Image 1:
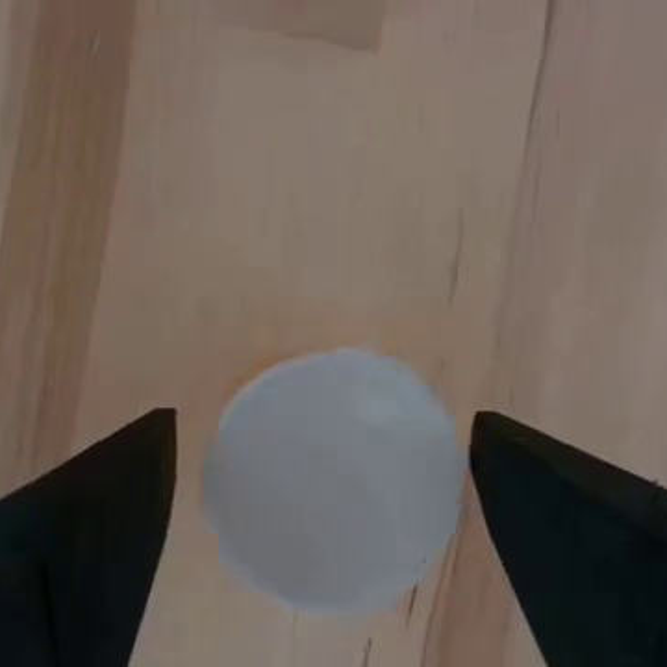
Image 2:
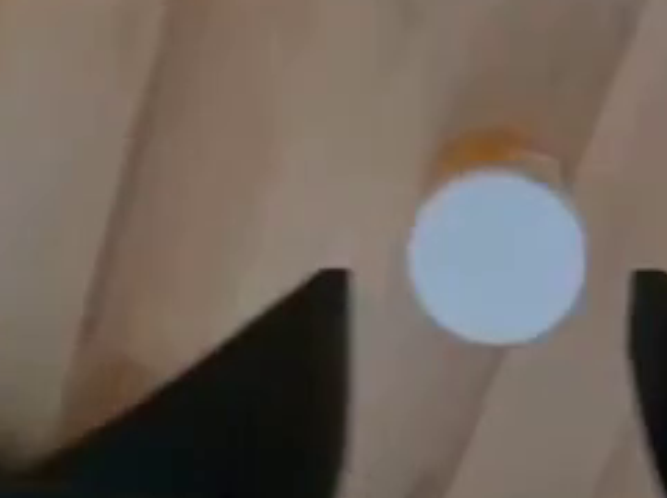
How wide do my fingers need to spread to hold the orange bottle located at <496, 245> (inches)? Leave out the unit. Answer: 1.7
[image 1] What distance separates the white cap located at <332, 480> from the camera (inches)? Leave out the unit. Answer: 3.9
